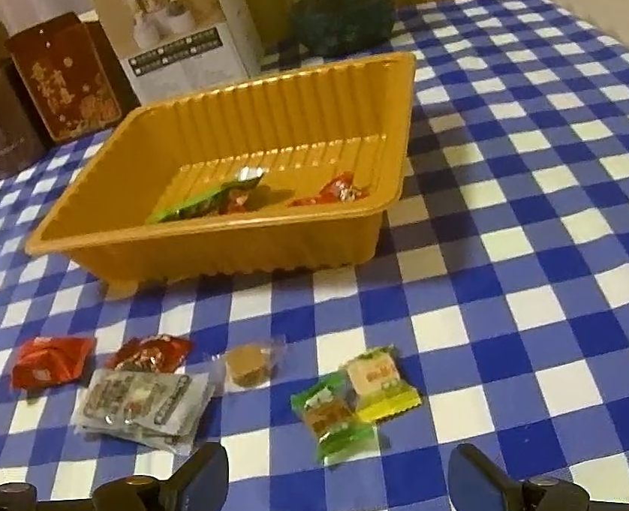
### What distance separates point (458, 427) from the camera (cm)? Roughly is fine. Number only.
25

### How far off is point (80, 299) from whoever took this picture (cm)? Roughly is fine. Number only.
42

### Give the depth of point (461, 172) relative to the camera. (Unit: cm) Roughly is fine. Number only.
41

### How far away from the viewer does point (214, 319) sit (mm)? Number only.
360

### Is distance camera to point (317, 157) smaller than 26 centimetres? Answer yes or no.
No

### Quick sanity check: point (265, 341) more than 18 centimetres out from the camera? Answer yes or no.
Yes

